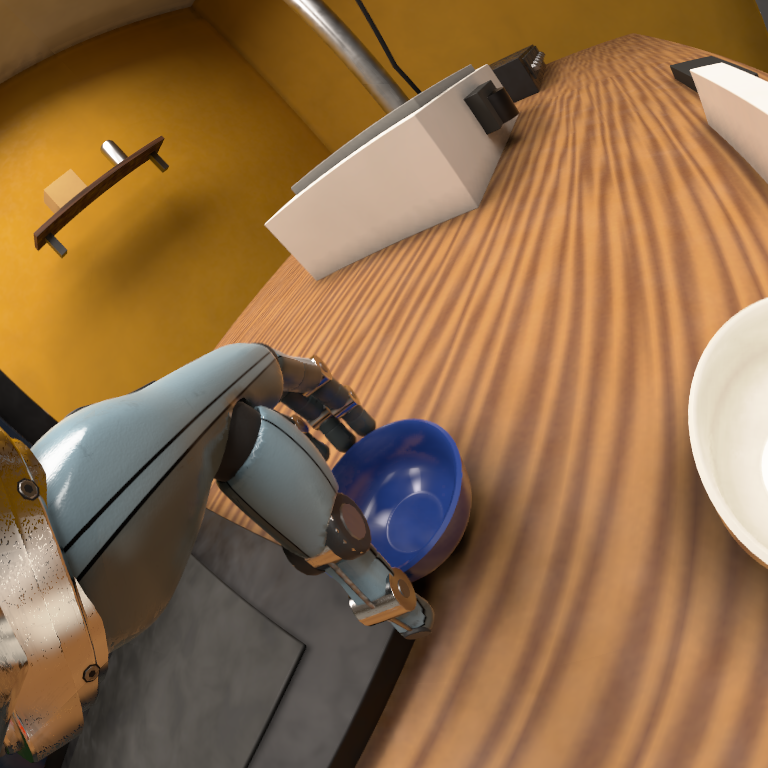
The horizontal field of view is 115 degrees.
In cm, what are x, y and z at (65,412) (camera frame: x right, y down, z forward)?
(-159.8, 14.3, 144.8)

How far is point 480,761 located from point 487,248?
434 mm

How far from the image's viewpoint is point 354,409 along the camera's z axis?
23.4 cm

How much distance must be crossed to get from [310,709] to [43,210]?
8.032 ft

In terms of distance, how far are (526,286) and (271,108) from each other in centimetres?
327.1

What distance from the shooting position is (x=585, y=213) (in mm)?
319

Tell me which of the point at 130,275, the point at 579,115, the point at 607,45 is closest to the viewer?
the point at 579,115

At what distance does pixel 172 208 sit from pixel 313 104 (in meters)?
1.58

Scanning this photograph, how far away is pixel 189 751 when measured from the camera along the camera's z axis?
15.0 cm

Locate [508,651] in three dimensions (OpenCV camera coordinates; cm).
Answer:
(5.7, 12.2, 13.8)

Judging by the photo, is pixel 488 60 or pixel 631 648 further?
pixel 488 60

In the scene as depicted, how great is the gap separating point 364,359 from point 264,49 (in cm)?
341.6

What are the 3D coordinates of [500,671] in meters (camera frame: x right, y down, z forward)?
(0.053, 0.130, 0.133)

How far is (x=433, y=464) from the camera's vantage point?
0.23 metres

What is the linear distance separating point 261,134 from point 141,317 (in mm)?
1733

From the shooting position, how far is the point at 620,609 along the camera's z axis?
0.393 feet

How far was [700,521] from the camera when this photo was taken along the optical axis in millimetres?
118

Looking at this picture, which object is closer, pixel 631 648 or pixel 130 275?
pixel 631 648

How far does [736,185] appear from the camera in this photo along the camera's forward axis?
0.656 ft

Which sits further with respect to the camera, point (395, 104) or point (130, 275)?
point (130, 275)

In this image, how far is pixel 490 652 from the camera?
0.467 feet

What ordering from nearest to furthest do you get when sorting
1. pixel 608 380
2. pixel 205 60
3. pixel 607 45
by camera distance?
pixel 608 380, pixel 607 45, pixel 205 60

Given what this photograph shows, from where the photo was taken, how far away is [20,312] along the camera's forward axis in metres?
1.28
